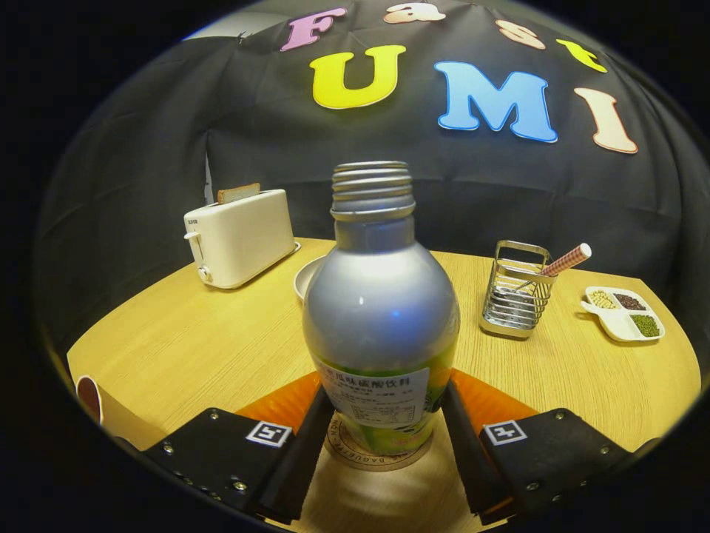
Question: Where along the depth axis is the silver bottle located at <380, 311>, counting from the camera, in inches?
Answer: 2.7 inches

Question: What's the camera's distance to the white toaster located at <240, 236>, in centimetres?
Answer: 39.6 centimetres

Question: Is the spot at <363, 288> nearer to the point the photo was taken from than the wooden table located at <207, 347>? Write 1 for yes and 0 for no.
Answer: 1

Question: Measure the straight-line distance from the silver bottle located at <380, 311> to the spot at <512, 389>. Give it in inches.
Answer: 7.5 inches

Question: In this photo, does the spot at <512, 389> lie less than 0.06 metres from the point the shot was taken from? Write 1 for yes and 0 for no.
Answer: 0

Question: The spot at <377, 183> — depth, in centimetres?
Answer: 7.0 centimetres

